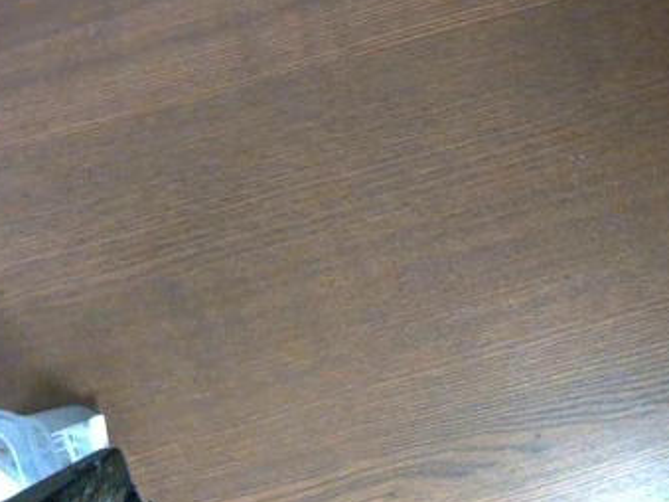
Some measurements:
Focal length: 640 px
[INFO] the surface at column 10, row 457 range from camera: 0.322 m
[INFO] lens-to-surface at column 22, row 68 distance: 0.437 m
[INFO] depth to the surface at column 113, row 159: 0.427 m
